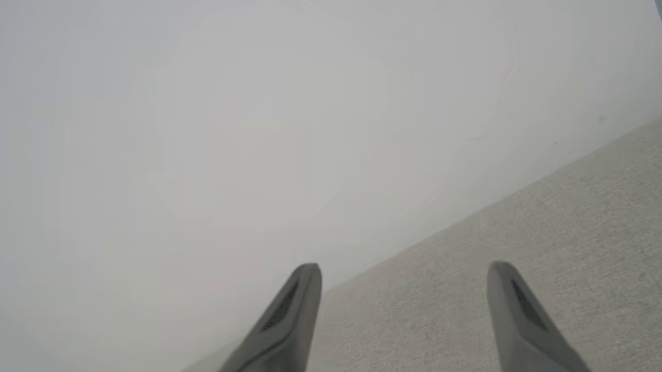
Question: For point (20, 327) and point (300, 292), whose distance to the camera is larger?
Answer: point (20, 327)

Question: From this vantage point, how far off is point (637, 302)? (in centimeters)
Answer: 20.8

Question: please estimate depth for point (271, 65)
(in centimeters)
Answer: 56.0

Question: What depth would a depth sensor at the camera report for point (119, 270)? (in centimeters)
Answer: 73.5

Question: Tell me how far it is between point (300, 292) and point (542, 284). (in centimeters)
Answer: 23.5

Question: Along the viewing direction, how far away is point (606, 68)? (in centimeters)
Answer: 47.5

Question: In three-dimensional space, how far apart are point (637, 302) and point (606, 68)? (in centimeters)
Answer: 38.5

